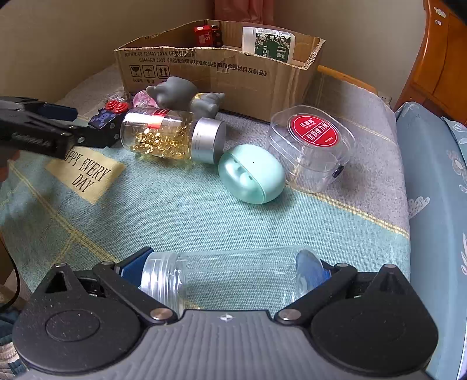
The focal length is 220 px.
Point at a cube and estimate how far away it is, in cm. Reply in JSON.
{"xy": [102, 123], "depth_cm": 19.7}
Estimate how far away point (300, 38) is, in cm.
30.5
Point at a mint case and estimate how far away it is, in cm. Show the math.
Location: (251, 174)
Edge pixels: (227, 150), (275, 198)
Size in the image = √((275 − 227)² + (198 − 150)²) = 68 px
Actual size ≈ 5.6 cm
Distance from the camera = focal length × actual size / size in the image = 220 × 5.6 / 68 = 18.1 cm
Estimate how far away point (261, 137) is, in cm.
22.3
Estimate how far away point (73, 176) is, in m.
0.193
